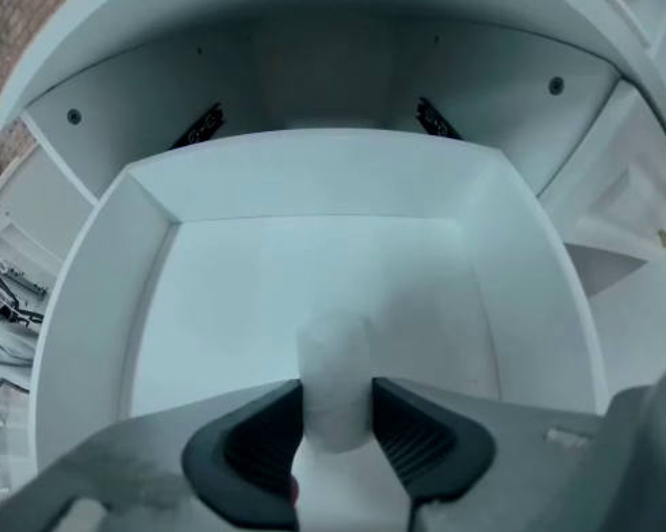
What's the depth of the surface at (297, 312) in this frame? 6 inches.
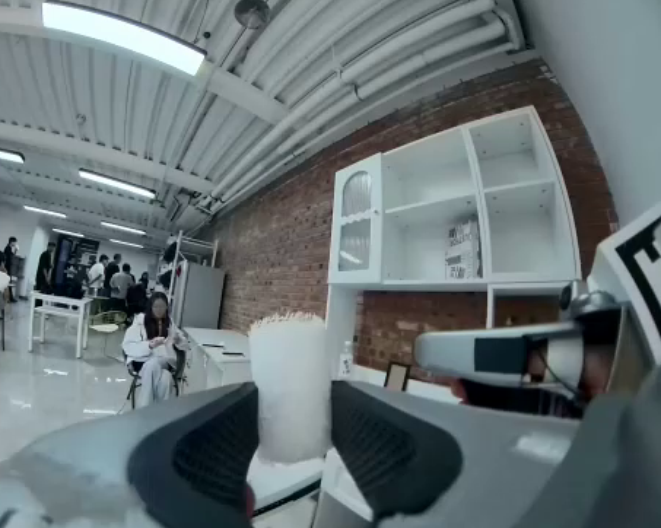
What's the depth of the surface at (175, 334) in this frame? 62 inches.
